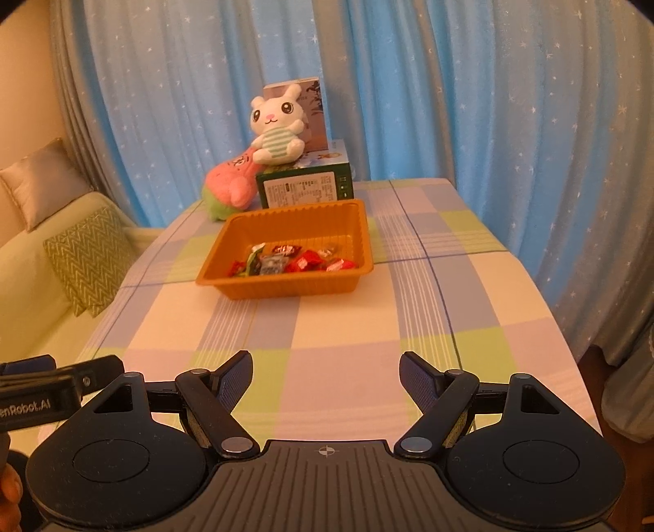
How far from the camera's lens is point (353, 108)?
0.746 meters

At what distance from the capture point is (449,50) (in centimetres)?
61.1

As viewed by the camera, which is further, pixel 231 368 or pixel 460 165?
pixel 460 165

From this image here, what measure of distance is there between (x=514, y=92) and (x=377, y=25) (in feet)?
1.403

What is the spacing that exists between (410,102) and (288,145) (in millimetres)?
445

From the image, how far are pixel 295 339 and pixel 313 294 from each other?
0.291 ft

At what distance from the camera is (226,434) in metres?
0.060

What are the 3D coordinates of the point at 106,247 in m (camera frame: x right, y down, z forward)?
(-0.983, -0.160, 1.112)

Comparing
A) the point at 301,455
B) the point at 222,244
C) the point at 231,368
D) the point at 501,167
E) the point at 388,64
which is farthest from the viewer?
the point at 501,167

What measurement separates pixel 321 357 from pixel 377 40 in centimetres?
85.2

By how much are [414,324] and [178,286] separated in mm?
443

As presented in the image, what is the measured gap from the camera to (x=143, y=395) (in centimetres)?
6.9

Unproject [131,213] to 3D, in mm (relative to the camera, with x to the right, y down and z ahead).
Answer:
(-1045, -371, 1375)

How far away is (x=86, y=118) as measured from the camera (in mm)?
1006

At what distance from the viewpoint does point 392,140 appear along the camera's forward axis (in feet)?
2.879

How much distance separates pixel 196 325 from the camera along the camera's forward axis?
469 millimetres

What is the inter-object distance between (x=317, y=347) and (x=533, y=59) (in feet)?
2.914

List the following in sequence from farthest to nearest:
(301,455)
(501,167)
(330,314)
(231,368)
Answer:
(501,167) > (330,314) > (231,368) > (301,455)

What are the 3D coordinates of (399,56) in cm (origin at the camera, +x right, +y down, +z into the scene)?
(21.5, -65.9, 69.3)

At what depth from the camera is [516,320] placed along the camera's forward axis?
1.250 ft

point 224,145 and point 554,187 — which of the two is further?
point 224,145

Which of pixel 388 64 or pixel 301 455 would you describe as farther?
pixel 388 64

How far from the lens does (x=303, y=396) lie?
0.348m
